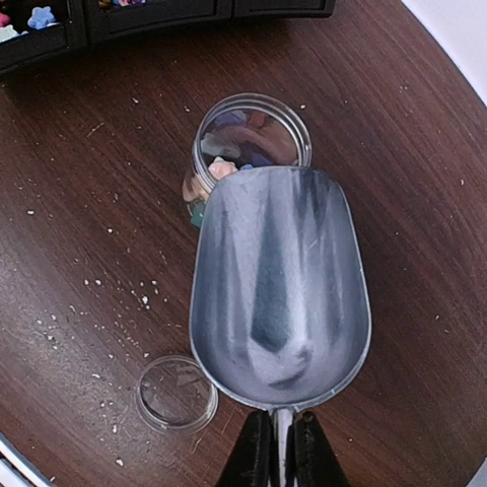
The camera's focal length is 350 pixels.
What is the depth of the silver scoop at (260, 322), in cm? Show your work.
Physical size ~ 5.7 cm
Opposite edges: (190, 322), (370, 322)
Size in the image = 370 - 190 = 180 px
Depth = focal length * physical size / size in the image = 350 * 5.7 / 180 = 11.1 cm
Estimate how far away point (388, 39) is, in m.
0.383
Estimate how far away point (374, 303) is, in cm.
32.1
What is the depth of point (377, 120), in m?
0.353
